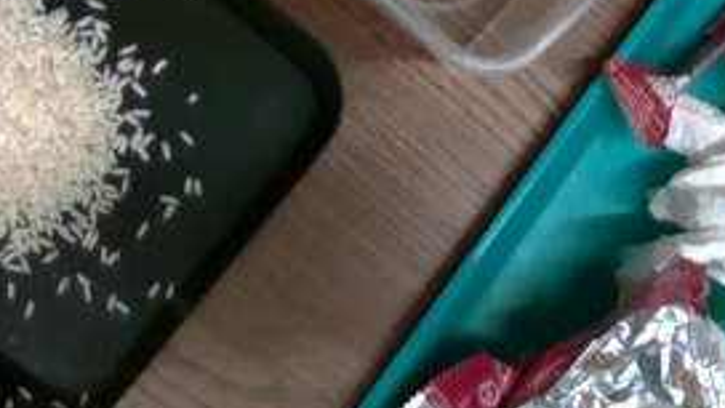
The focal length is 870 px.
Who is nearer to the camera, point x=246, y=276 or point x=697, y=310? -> Point x=697, y=310
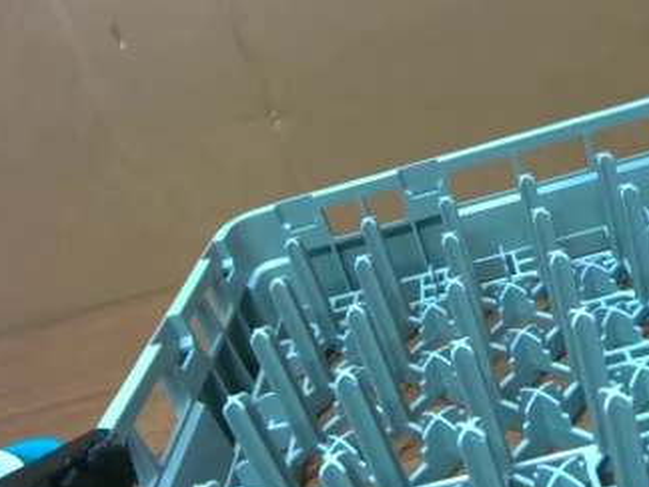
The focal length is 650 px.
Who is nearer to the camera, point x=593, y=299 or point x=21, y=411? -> Point x=593, y=299
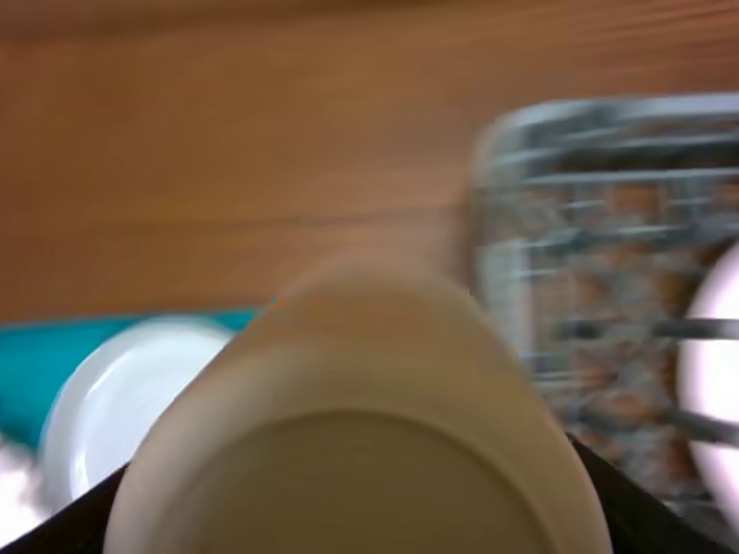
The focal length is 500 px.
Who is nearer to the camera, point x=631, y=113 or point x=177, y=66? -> Point x=631, y=113
